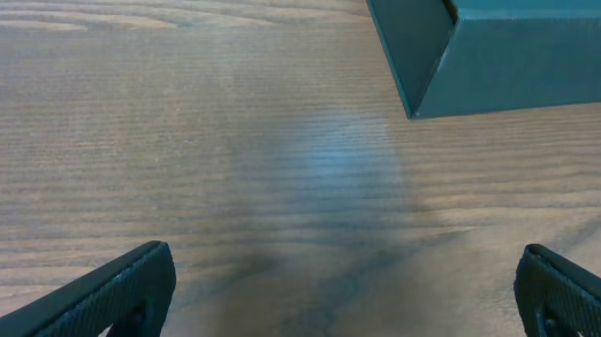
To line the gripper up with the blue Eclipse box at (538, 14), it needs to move 4.0 in right.
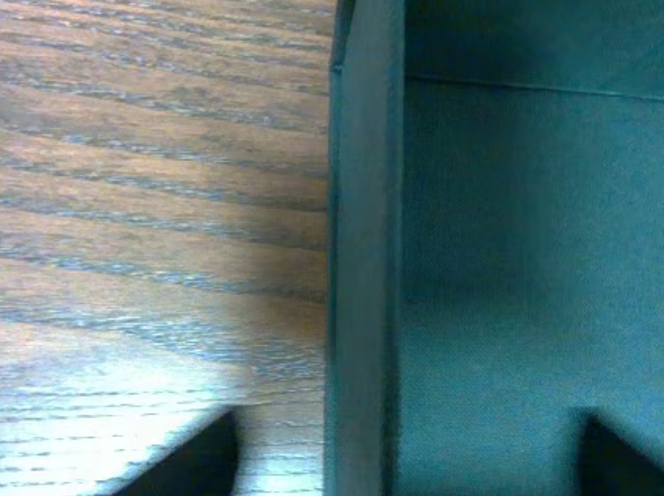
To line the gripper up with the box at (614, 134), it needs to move 2.6 in right.
